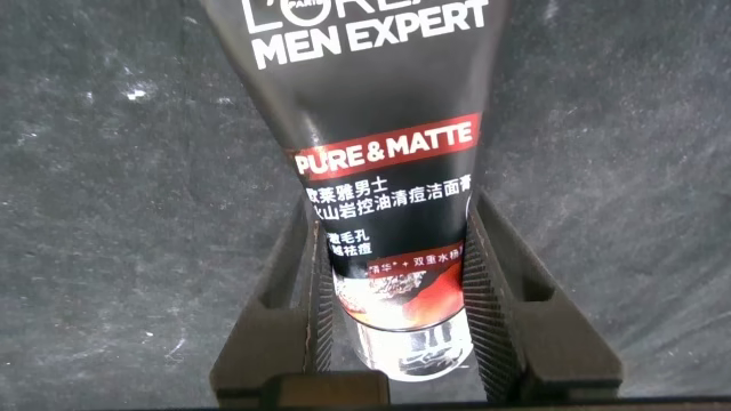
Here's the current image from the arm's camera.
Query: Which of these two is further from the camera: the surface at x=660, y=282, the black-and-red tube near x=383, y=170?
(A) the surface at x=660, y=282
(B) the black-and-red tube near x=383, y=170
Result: (A)
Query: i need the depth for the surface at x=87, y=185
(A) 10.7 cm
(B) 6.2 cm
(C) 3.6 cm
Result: (A)
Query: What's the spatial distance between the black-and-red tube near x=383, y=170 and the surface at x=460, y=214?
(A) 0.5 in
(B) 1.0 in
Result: (B)
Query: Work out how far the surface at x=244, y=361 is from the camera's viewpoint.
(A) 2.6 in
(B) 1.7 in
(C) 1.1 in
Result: (A)
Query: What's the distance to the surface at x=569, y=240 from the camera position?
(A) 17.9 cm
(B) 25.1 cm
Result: (A)
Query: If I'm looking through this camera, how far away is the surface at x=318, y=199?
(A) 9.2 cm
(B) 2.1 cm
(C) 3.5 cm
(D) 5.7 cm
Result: (A)
